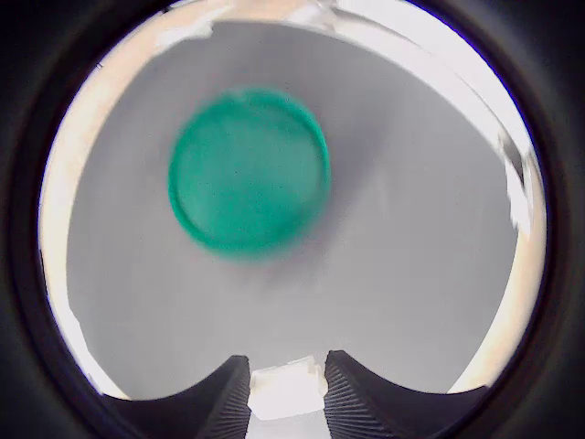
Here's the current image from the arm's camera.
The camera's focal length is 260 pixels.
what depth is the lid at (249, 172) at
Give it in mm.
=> 126
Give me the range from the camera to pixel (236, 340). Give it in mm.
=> 127
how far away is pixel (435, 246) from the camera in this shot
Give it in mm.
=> 128
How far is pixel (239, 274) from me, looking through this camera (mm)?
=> 128
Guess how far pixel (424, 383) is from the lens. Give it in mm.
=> 123
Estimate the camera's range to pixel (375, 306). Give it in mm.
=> 127
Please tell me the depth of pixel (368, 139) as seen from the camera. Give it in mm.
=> 130
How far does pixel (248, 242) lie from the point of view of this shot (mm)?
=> 125
